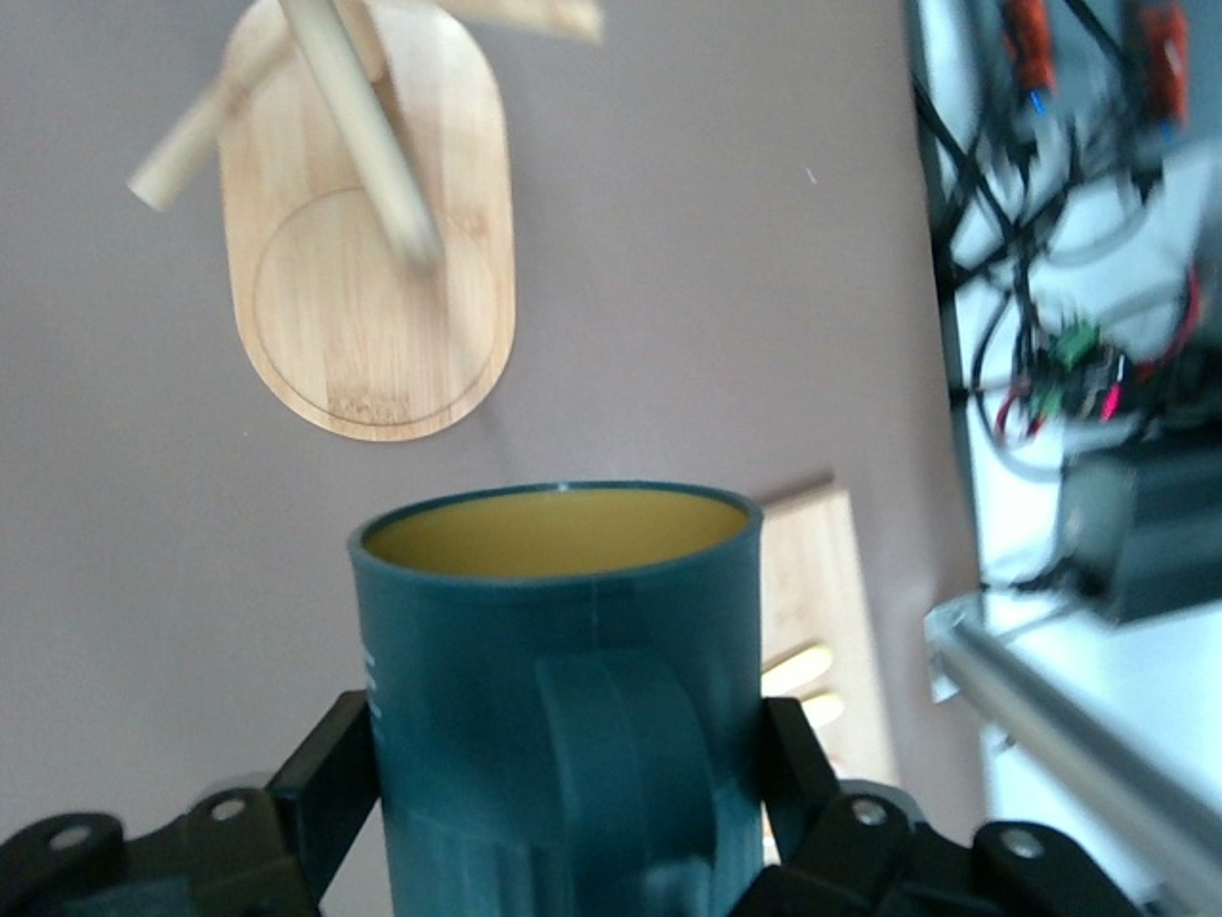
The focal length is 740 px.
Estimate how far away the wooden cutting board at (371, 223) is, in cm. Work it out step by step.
True size ≈ 13.5 cm
Edges: (226, 232), (510, 216)
Size in the image = √((510 - 226)² + (232 - 216)²) = 284 px
Distance from the camera = focal length × true size / size in the image = 740 × 13.5 / 284 = 35.2 cm
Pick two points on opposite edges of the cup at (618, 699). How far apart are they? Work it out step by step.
True size ≈ 6.8 cm
Edges: (369, 699), (758, 699)
Size in the image = 758 - 369 = 389 px
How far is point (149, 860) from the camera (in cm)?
10.6
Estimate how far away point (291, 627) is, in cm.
42.8
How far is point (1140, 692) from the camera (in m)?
0.61
